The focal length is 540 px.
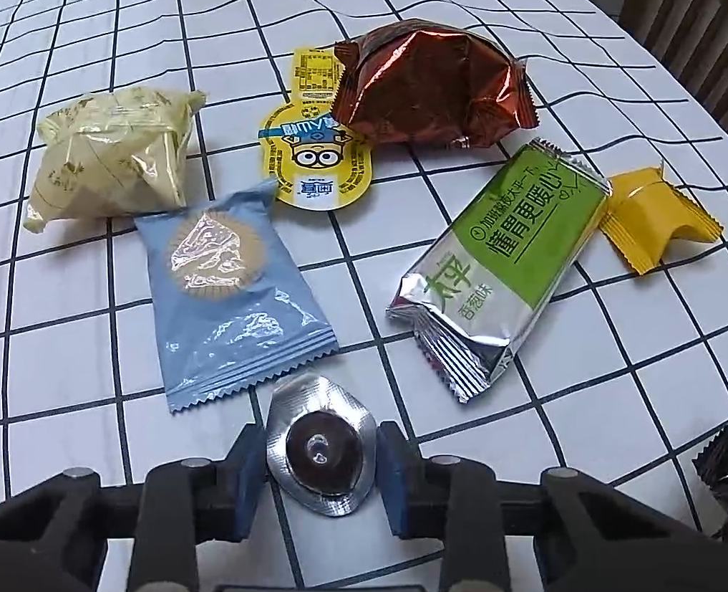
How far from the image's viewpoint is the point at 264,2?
1.028 ft

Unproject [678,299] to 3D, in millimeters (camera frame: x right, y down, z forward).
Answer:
(141, 1, 211)

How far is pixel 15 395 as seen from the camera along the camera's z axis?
6.45 inches

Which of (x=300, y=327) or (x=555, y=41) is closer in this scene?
(x=300, y=327)

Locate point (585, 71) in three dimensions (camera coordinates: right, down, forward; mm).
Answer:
(145, -144, 302)

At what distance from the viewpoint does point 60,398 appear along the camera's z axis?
166mm

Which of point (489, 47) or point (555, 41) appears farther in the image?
point (555, 41)

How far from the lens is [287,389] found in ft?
0.54

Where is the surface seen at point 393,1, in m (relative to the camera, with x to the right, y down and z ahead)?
(0.023, -0.200, 0.325)

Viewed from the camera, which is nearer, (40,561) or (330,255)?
(40,561)

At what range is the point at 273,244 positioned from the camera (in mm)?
191

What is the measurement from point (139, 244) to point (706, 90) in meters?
1.01

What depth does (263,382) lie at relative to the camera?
0.580ft

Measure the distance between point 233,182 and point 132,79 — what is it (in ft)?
0.37

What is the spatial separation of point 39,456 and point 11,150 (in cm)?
17.4

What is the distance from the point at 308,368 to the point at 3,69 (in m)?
0.30

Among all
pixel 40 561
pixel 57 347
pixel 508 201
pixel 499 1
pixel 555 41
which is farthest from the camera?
pixel 499 1

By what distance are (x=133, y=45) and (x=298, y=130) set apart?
153 millimetres

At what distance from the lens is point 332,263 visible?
20.6 cm

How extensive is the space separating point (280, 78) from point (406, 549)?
236 mm

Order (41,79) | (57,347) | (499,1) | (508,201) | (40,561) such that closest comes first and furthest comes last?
1. (40,561)
2. (57,347)
3. (508,201)
4. (41,79)
5. (499,1)

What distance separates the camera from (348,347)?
187 mm

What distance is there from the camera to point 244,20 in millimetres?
306
